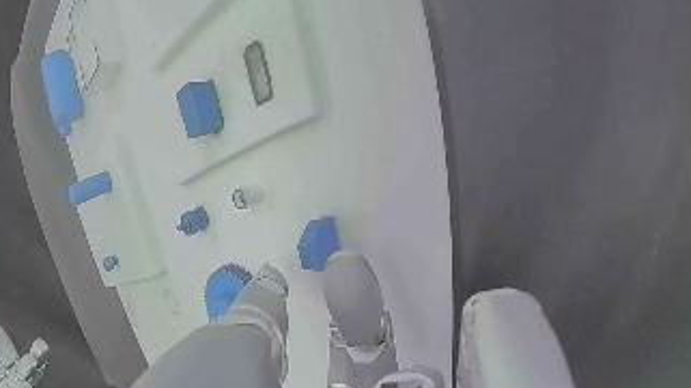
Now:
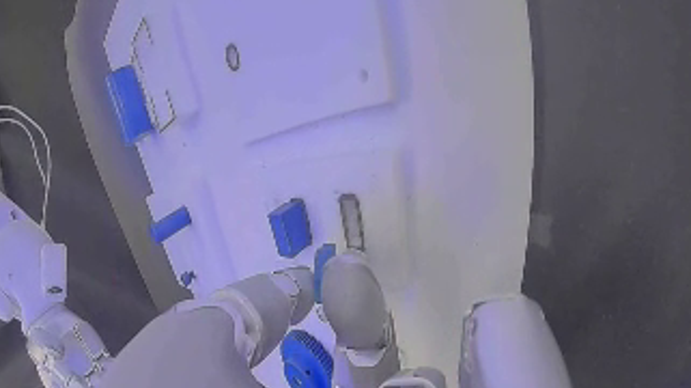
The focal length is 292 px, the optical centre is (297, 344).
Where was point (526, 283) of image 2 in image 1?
[438, 63]
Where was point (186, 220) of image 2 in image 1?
[107, 186]
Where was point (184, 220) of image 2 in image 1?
[104, 186]
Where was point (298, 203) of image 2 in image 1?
[205, 82]
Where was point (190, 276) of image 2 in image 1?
[113, 261]
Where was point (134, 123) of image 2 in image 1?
[64, 105]
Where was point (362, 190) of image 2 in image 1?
[263, 35]
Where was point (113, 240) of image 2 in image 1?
[50, 294]
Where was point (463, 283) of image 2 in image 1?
[375, 85]
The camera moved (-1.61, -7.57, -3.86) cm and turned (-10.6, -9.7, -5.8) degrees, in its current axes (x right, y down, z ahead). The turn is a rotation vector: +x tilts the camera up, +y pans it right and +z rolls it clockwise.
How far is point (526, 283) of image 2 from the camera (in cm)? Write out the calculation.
In image 1: (438, 63)
Lens distortion: too large to triangulate
Depth by eye ≈ 9.8 cm
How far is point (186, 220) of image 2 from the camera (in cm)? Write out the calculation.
In image 1: (107, 186)
Lens distortion: too large to triangulate
Depth by eye ≈ 25.2 cm
